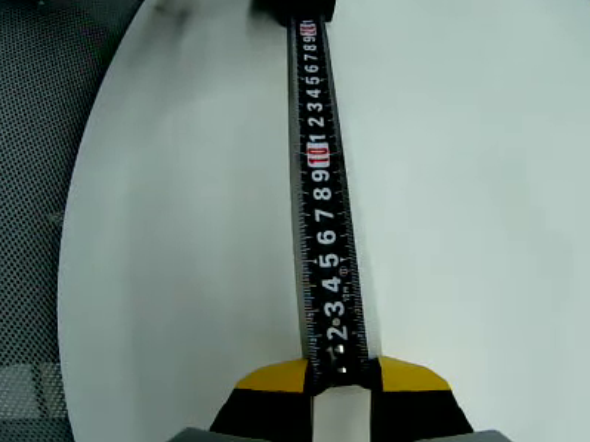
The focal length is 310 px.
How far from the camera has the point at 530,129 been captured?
0.141m

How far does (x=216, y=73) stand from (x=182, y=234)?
110 millimetres

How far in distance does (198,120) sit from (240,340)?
5.07 inches

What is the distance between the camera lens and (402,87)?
16.3 cm

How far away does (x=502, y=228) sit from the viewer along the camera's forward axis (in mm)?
130

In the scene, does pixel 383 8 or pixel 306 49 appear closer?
pixel 306 49

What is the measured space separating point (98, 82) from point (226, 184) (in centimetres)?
20.3

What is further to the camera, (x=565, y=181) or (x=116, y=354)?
(x=116, y=354)

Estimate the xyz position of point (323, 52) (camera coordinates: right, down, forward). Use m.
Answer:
(0.013, -0.094, 0.156)

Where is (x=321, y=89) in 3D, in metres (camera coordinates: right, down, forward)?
(0.012, -0.066, 0.148)

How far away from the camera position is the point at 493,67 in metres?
0.157

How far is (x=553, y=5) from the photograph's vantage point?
164mm

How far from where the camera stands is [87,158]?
194mm

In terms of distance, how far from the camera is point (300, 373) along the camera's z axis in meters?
0.094

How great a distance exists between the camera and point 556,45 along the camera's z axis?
0.496 ft

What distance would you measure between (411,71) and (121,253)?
0.673 feet

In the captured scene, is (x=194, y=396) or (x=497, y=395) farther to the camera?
(x=194, y=396)
